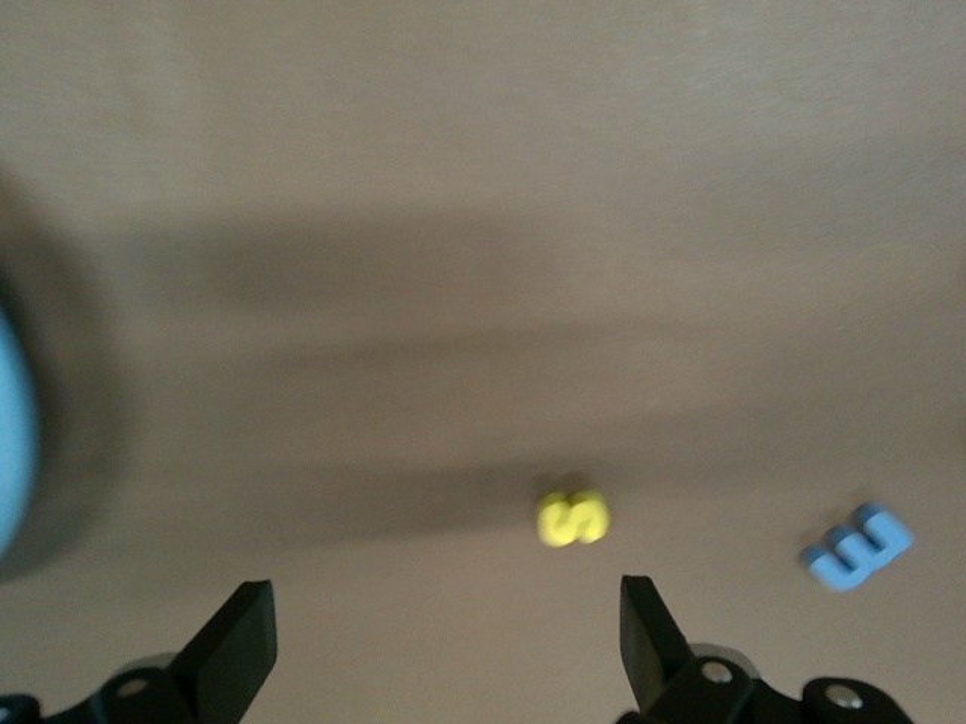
Given the gripper's current pointing direction, how far ahead of the fingertips is the blue plate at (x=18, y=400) in millimeters? Answer in a sentence.
Answer: In the pointing direction, the distance still to close between the jaws and the blue plate is 28mm.
What lateral and vertical jog brings the TCP onto the line toward the blue plate in millimeters? Answer in a sentence.
Answer: Centering the claw on the blue plate means moving it 142mm left and 50mm up.
